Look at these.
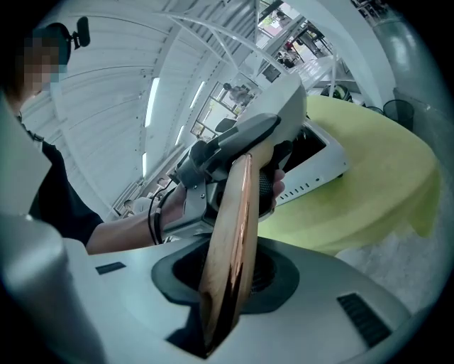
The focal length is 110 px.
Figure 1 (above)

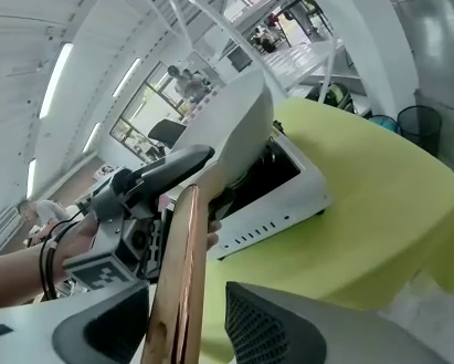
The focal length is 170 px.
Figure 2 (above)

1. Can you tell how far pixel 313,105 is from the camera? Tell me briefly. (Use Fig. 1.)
Roughly 12.9 inches from the viewpoint.
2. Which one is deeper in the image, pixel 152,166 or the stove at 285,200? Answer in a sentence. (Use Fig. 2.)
That would be the stove at 285,200.
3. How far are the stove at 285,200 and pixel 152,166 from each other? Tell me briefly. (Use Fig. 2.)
roughly 7.2 inches
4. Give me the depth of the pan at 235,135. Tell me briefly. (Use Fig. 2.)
8.1 inches, roughly.
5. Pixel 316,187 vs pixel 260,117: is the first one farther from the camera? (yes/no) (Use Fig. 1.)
yes
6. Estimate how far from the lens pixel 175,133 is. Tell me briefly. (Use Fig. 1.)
182.6 inches or so.
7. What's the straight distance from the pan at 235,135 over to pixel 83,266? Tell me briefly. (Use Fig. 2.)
Just about 8.3 inches.
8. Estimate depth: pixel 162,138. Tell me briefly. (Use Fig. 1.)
Roughly 164.2 inches.
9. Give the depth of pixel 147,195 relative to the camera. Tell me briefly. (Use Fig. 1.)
About 158.2 inches from the camera.
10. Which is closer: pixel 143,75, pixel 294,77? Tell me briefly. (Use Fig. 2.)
Pixel 294,77, by the look of it.
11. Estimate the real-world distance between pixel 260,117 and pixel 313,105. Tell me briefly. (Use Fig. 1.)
Best guess: 18.4 inches.
